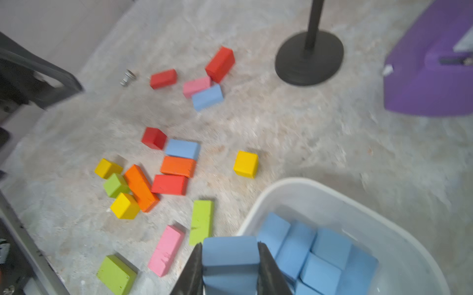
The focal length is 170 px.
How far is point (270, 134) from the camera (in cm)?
28.8
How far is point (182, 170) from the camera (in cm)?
29.2
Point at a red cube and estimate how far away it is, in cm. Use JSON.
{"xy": [153, 138], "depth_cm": 31.6}
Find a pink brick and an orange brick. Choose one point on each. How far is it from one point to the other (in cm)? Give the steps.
Pink brick: at (196, 86), depth ≈ 35.5 cm
Orange brick: at (178, 166), depth ≈ 29.7 cm
Offset across the image ≈ 15.8 cm
Depth offset = 35.5 - 29.7 = 5.8 cm
Straight-line distance = √(offset across the image² + depth offset²) = √(15.8² + 5.8²) = 16.8 cm
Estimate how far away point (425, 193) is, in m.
0.205
